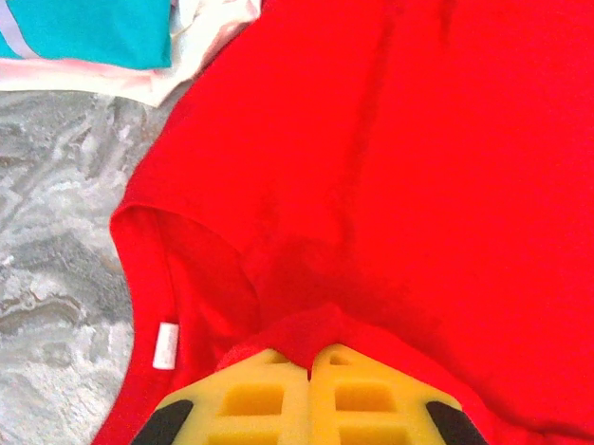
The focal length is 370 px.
Query: Find the distance between the surface at (34, 245) and the camera. Roughly is fine. Spell it out.
Result: two hundred forty millimetres
Query: What's the camera depth reading for the surface at (261, 301)? Roughly is fine. Spell it out.
Result: two hundred twenty-two millimetres
Query: What's the distance between the surface at (34, 245) and the surface at (205, 369)? Roughly is fine. Spell it out.
Result: one hundred thirty-seven millimetres
